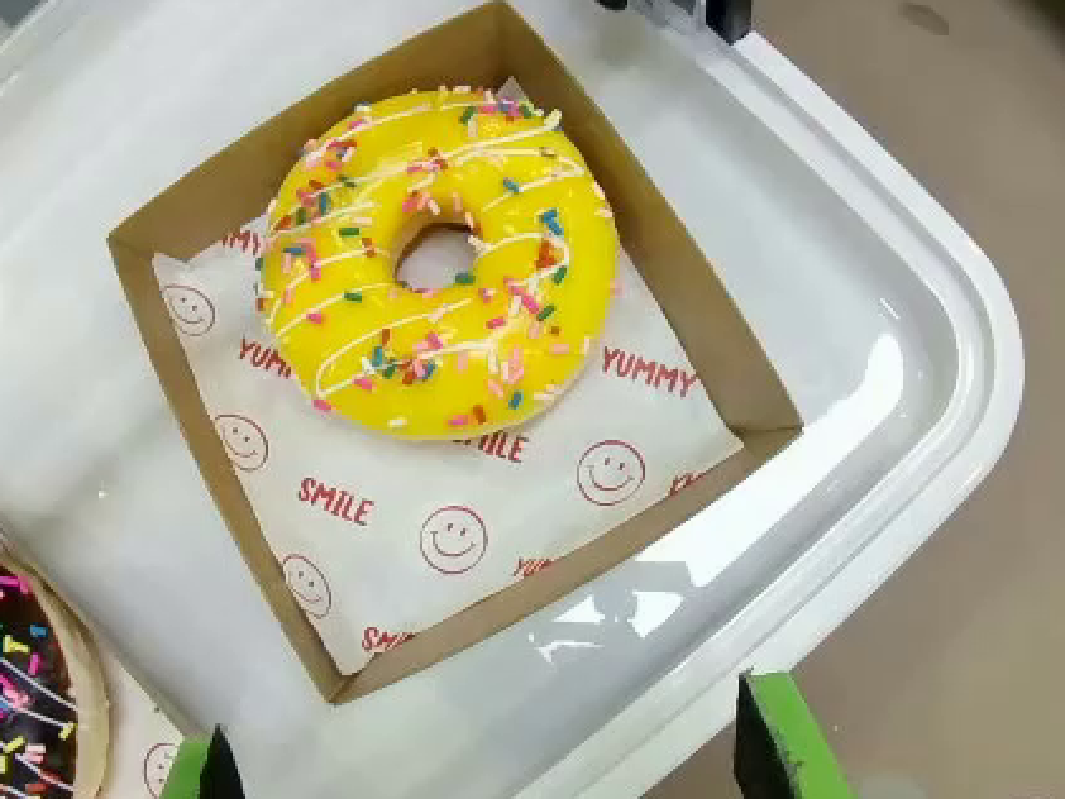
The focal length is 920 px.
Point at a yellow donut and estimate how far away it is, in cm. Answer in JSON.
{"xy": [461, 357], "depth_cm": 21.4}
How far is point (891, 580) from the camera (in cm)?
22.5
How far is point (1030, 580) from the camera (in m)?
0.218
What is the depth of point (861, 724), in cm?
22.1
